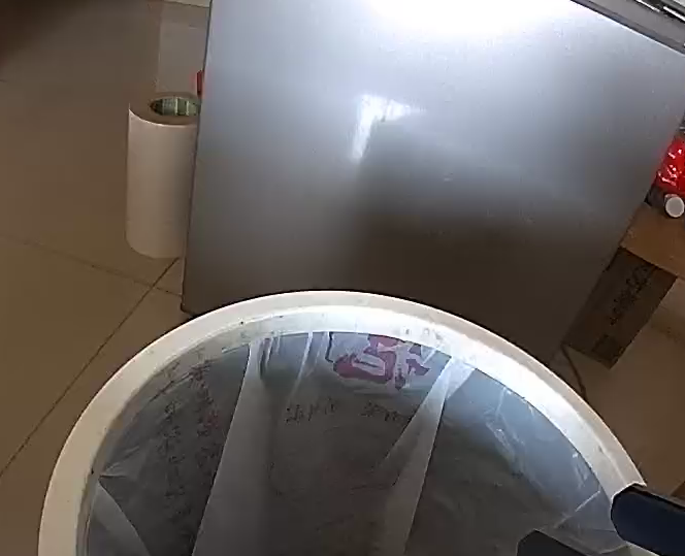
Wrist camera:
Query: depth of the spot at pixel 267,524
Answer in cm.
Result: That's 31.9 cm.
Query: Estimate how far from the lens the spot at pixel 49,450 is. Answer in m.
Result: It's 0.694 m away.
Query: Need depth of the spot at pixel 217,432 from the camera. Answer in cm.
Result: Depth: 27.6 cm.
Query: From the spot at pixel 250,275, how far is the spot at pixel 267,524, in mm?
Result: Best guess: 509 mm.
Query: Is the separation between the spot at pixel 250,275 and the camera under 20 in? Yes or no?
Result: No.
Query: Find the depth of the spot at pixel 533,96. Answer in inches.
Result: About 22.7 in from the camera.
